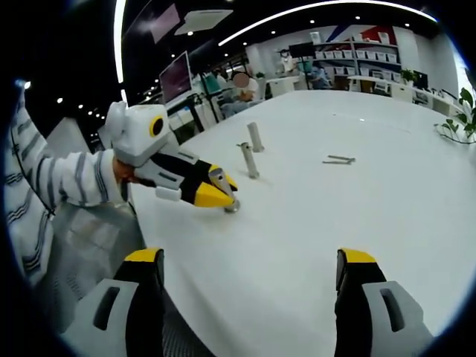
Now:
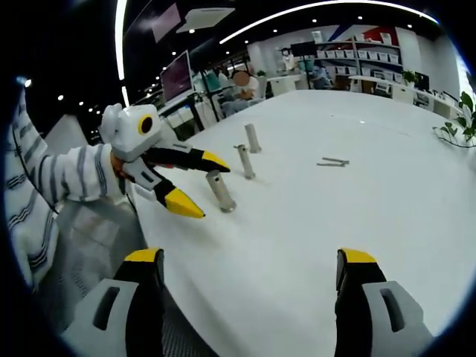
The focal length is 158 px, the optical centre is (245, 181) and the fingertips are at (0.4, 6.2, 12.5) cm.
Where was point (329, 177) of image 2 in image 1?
[333, 175]
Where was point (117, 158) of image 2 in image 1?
[123, 163]
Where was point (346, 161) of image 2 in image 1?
[352, 158]
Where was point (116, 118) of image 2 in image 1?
[123, 117]
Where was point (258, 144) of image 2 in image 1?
[261, 143]
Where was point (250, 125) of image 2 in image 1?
[252, 124]
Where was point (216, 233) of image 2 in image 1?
[219, 233]
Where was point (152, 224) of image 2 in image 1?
[152, 225]
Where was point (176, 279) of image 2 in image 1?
[176, 279]
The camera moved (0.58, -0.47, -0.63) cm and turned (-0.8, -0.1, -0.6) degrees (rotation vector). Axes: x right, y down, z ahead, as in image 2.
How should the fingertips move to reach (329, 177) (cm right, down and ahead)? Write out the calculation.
Same point in image 1: (333, 175)
Lens distortion: too large to triangulate
Estimated depth ~ 22.7 cm
Right of the camera ~ 13.3 cm
Down from the camera ~ -0.7 cm
Offset = (right, down, depth) - fingertips = (13.3, -0.7, 22.7) - (0.4, 6.2, 12.5) = (12.9, -6.9, 10.2) cm
Between the fingers? no
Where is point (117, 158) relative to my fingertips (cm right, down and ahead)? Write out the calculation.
Same point in image 1: (123, 163)
Lens distortion: too large to triangulate
Estimated depth ~ 17.6 cm
Right of the camera ~ -19.0 cm
Down from the camera ~ -3.5 cm
Offset = (right, down, depth) - fingertips = (-19.0, -3.5, 17.6) - (0.4, 6.2, 12.5) = (-19.4, -9.7, 5.1) cm
Between the fingers? no
